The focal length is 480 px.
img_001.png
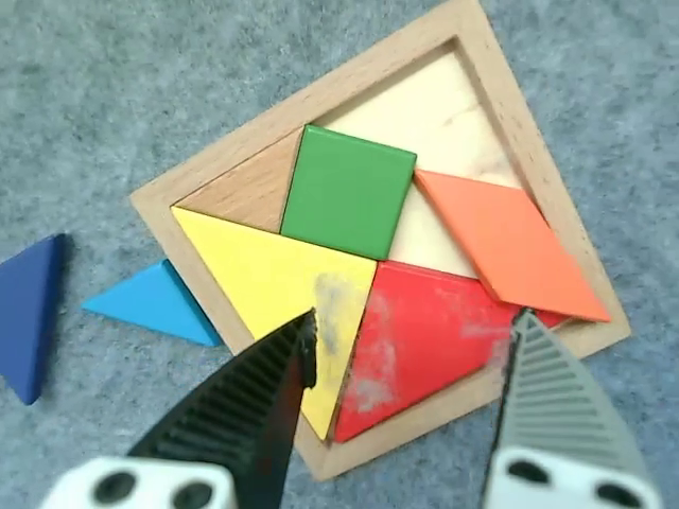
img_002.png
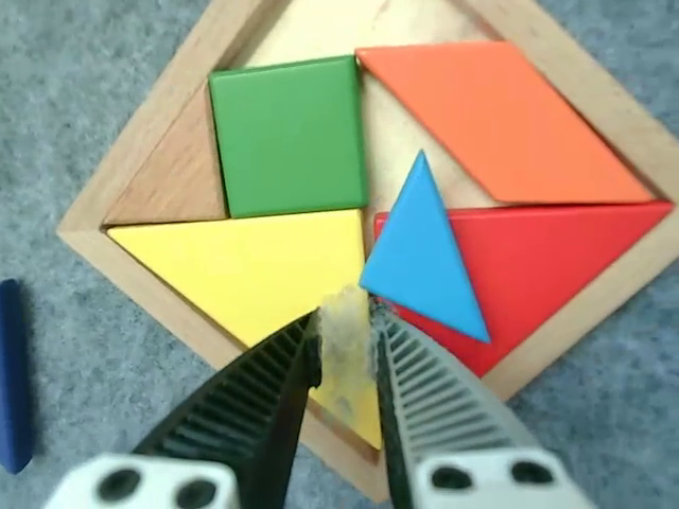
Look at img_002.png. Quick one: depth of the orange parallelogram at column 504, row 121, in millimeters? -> 110 millimeters
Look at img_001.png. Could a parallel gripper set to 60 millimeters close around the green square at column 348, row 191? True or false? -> true
